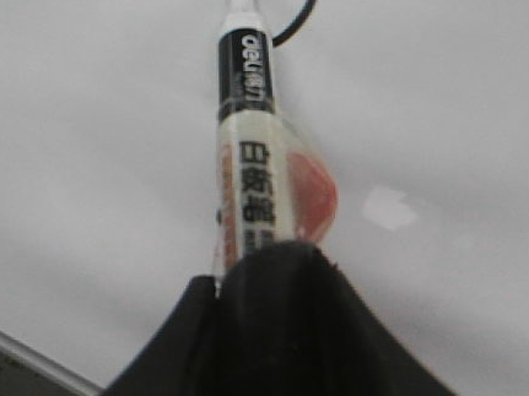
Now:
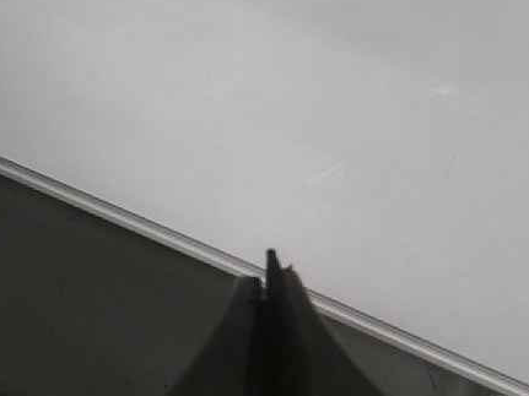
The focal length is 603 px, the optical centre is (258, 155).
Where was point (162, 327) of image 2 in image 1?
hidden
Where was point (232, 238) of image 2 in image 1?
out of view
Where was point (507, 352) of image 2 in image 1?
out of view
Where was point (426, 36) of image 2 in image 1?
out of view
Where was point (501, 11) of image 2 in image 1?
out of view
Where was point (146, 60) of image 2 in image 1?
[150, 228]
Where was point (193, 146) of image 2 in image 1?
hidden
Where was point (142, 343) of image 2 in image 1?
out of view
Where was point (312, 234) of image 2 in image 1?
out of view
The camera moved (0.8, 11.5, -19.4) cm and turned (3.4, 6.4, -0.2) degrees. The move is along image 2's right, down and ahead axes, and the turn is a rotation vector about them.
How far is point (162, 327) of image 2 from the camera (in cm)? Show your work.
Match in image 1: hidden, so can't triangulate
Estimated depth ≈ 116.8 cm
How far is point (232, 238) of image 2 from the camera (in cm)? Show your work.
Match in image 1: out of view, so can't triangulate
Estimated depth ≈ 48.8 cm
